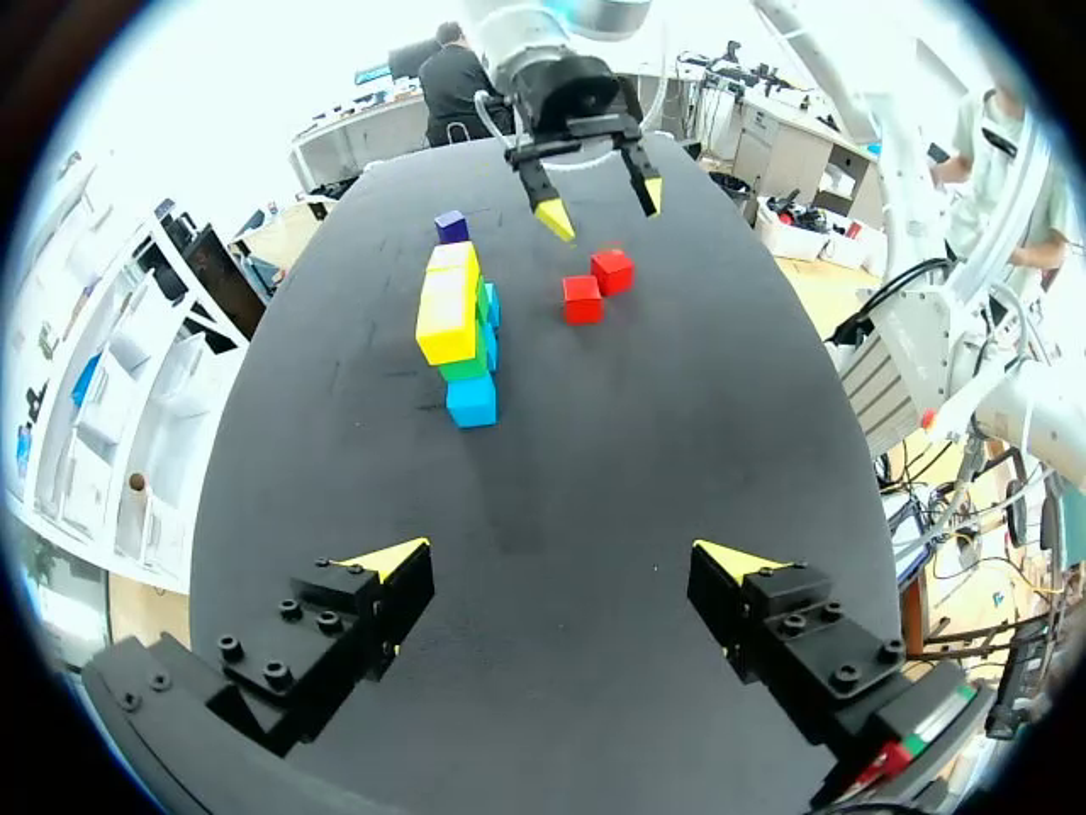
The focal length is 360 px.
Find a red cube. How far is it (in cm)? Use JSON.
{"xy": [582, 289], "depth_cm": 28.9}
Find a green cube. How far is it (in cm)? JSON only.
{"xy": [469, 369], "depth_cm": 23.3}
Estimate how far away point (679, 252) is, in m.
0.36
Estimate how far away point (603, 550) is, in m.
0.22
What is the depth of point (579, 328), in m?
0.31
